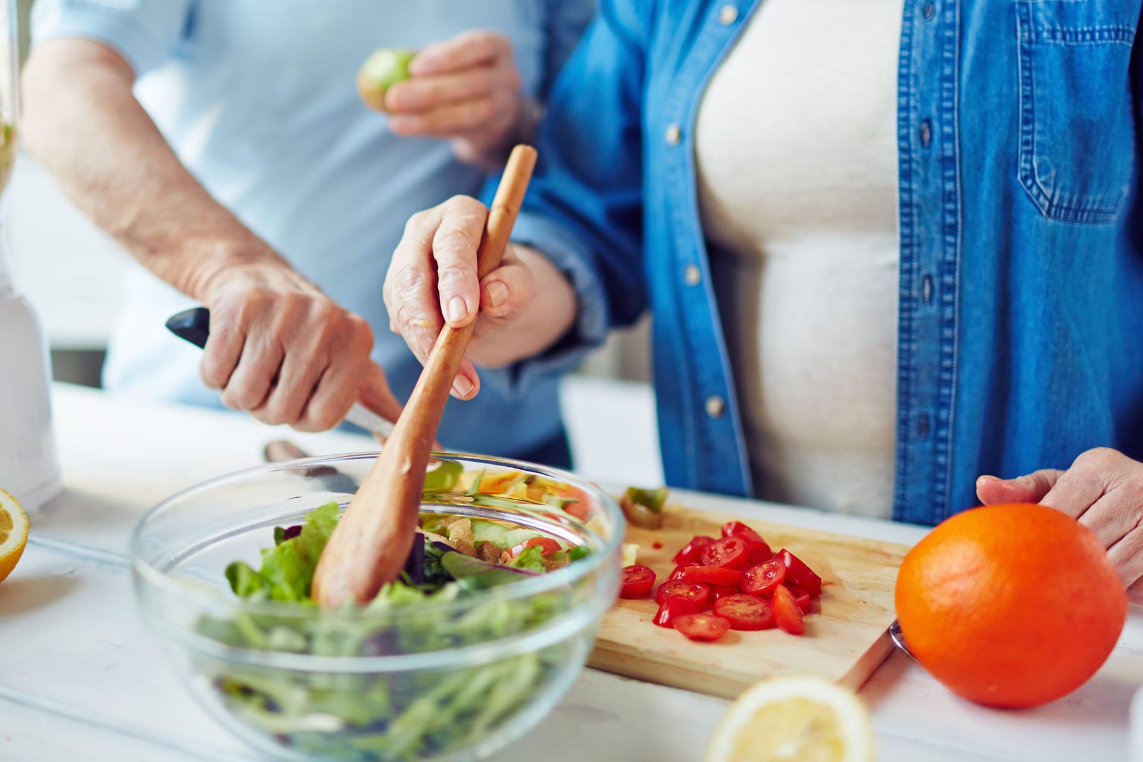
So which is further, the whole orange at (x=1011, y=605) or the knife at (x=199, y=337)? The knife is further away.
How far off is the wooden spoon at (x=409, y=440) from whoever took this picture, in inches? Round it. 26 inches.
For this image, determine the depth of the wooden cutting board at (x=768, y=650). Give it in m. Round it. Approximately 0.68 metres.
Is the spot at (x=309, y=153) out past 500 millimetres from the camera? yes
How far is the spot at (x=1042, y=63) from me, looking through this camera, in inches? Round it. Roughly 35 inches.
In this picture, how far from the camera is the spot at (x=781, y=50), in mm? It's 975 millimetres away.
